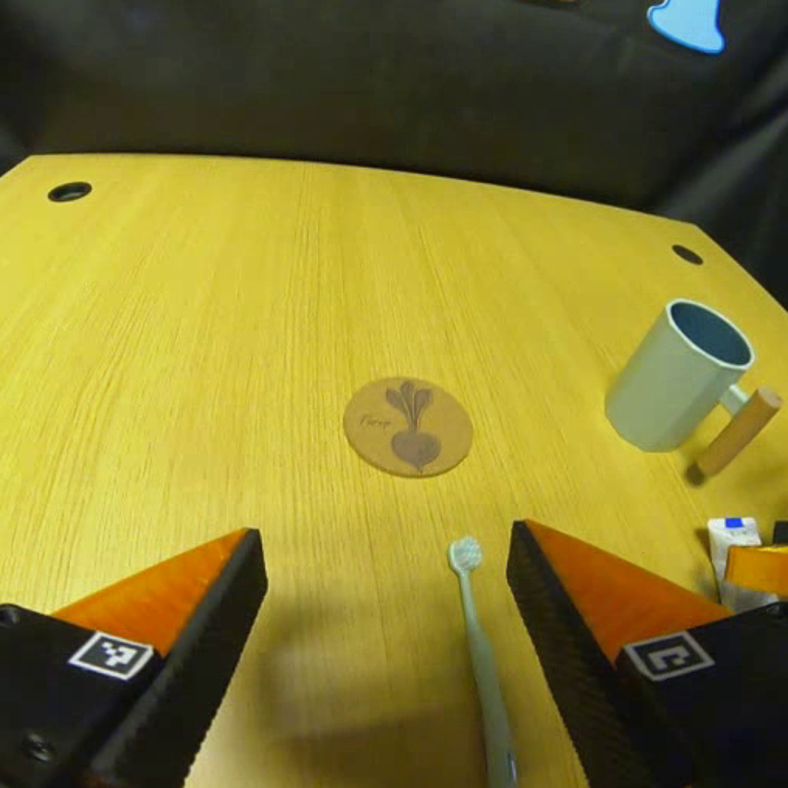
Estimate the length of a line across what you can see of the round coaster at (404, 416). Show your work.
Physical size ≈ 8.1 cm
Opposite edges: (345, 427), (472, 427)
Size in the image = 472 − 345 = 127 px
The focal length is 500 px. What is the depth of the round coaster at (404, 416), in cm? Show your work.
Distance from the camera = focal length × physical size ÷ size in the image = 500 × 8.1 ÷ 127 = 31.9 cm
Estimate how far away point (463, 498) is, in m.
0.27
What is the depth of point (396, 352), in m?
0.37
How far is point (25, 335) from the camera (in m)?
0.29
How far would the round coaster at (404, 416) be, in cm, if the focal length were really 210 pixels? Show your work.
Distance from the camera = focal length × physical size ÷ size in the image = 210 × 8.1 ÷ 127 = 13.4 cm
